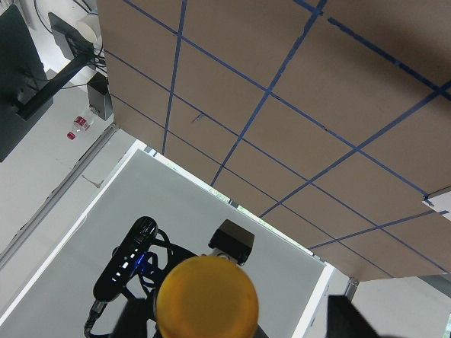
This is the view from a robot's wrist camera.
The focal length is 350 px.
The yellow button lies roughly 3.2 centimeters from the fingertips.
